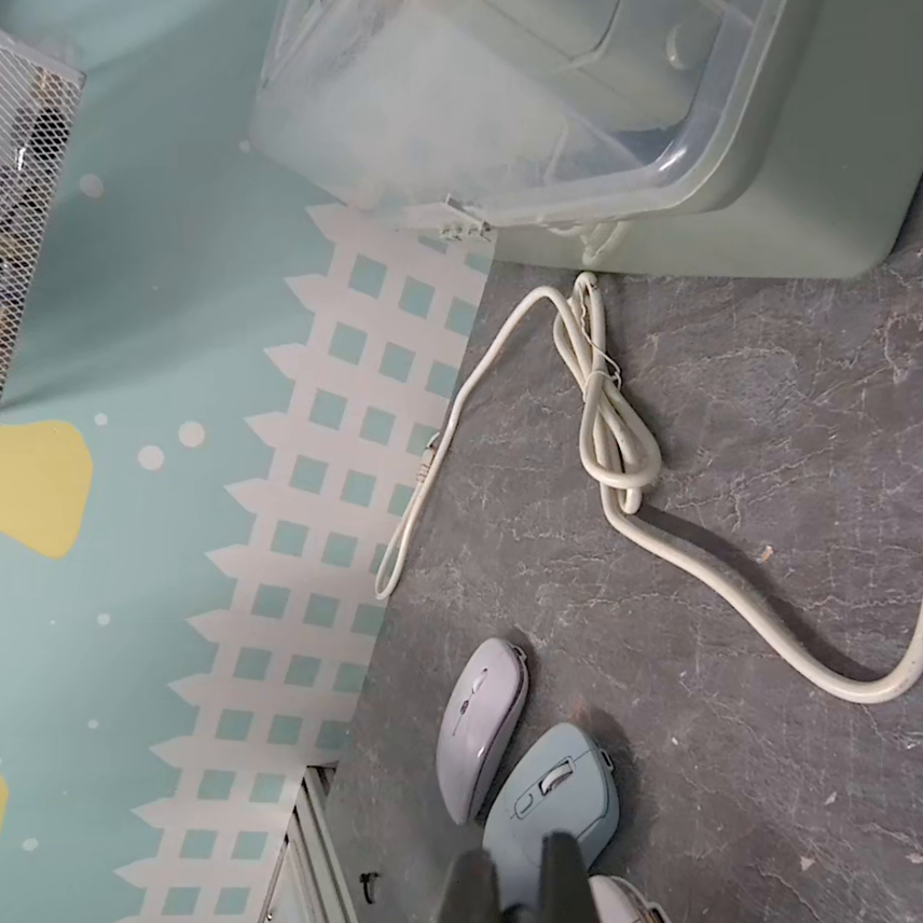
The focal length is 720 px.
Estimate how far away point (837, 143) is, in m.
0.25
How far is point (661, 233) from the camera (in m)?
0.31
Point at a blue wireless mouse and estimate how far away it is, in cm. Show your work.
Pixel: (556, 793)
Endpoints: (500, 789), (597, 856)
Span in the image = √((597 - 500)² + (856 - 789)²) = 118 px
Actual span ≈ 5.7 cm
Distance from the camera = focal length · actual span / span in the image = 720 · 5.7 / 118 = 34.8 cm
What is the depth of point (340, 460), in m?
0.70
